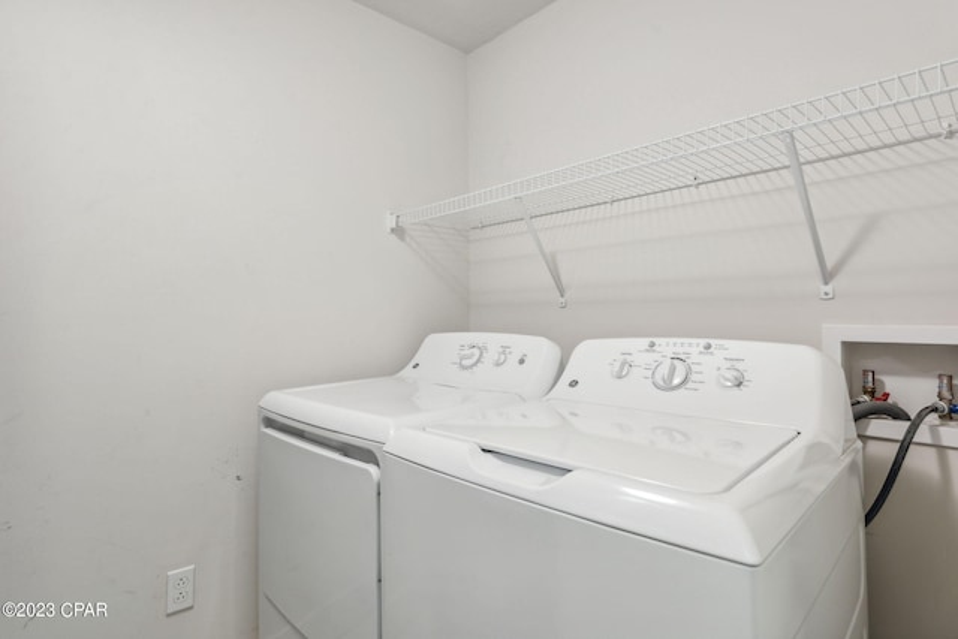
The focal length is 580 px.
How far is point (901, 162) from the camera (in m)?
1.184
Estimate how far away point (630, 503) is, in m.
0.743
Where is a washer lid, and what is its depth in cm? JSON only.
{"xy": [633, 445], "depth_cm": 92.5}
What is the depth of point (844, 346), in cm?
125.5
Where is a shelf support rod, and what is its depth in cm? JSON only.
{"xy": [809, 214], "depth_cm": 119.7}
